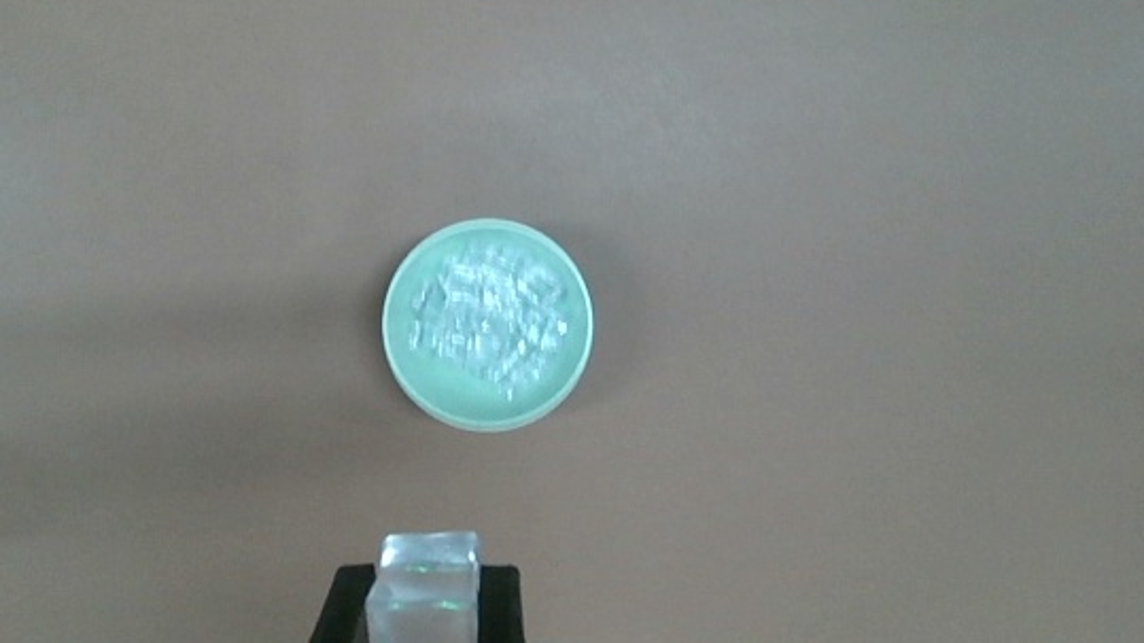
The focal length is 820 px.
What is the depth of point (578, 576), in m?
0.604
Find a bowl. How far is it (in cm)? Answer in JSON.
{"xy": [491, 321], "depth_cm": 55.6}
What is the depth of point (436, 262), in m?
0.548
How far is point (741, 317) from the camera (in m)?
0.575
